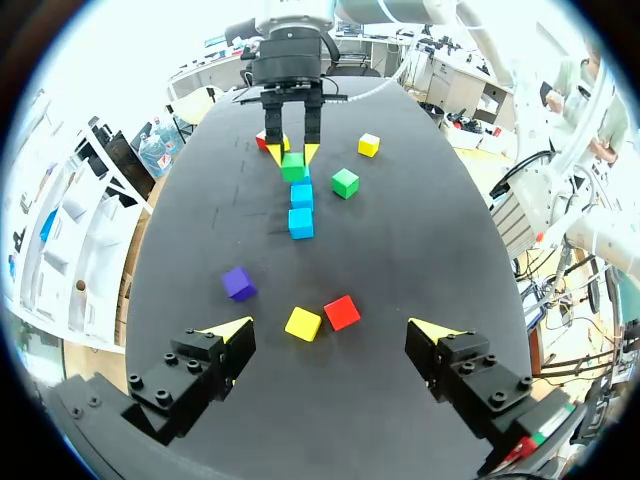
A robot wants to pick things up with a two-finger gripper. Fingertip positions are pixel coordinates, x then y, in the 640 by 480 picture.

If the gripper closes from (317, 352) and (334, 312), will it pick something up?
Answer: No

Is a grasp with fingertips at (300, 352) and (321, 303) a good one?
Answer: No

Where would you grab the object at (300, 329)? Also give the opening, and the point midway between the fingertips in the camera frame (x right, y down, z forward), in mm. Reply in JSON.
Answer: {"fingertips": [[292, 296], [317, 356]], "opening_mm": 79, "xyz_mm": [-29, 95, 232]}

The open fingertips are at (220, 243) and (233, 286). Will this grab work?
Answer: No

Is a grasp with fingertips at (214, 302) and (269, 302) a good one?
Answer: No

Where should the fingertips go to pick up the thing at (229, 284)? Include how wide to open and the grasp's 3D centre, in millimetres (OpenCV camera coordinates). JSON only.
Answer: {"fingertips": [[226, 296], [258, 275]], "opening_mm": 54, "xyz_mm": [-114, 55, 254]}

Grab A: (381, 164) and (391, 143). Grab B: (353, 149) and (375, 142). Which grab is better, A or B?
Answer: B

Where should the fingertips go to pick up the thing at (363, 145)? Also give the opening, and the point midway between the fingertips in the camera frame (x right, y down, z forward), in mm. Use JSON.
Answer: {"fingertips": [[356, 144], [382, 153]], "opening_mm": 55, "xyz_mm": [76, -185, 371]}

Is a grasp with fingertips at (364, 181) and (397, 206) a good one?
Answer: No

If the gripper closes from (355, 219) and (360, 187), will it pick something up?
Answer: No

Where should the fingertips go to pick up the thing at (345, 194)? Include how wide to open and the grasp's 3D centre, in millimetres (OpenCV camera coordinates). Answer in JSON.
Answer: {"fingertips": [[327, 196], [360, 179]], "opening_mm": 65, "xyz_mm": [24, -91, 325]}

